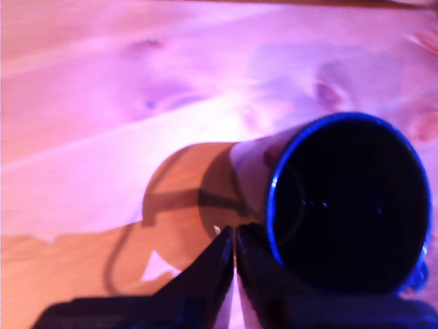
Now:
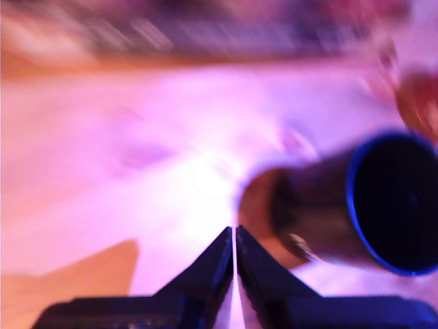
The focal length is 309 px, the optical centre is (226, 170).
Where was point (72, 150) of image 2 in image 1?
[84, 79]
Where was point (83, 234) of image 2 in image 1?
[94, 177]
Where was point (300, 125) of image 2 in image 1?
[340, 76]
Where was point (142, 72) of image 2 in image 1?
out of view
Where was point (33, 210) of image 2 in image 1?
[37, 145]
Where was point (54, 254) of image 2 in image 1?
[61, 196]
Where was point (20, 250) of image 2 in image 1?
[22, 189]
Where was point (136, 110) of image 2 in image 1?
[158, 38]
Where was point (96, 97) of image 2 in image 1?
[113, 18]
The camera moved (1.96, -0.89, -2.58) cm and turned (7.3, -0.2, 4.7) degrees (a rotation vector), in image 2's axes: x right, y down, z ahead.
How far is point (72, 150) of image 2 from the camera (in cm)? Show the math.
Same point in image 1: (84, 79)
Lens distortion: small
Without the rotation = (84, 79) rotated by (-7.3, 0.2, -4.7) degrees = (84, 132)
Parallax in y = 132 − 150 = -18 px
Pixels from centre = 132 − 170 = -38 px
Depth = (focal length × move down − pixels from centre × move ahead) / parallax = (309 × (-0.89) − (-38) × (-2.58)) / (-18) = (-275.01 − 98.04) / (-18) = -373.05 / (-18) = 20.7 cm
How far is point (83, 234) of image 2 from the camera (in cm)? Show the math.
Same point in image 1: (94, 177)
Lens distortion: small
Without the rotation = (94, 177) rotated by (-7.3, 0.2, -4.7) degrees = (96, 228)
Parallax in x = 96 − 83 = 13 px
Pixels from centre = 96 − 226 = -130 px
Depth = (focal length × move right − pixels from centre × move ahead) / parallax = (309 × 1.96 − (-130) × (-2.58)) / 13 = (605.64 − 335.4) / 13 = 270.24 / 13 = 20.8 cm
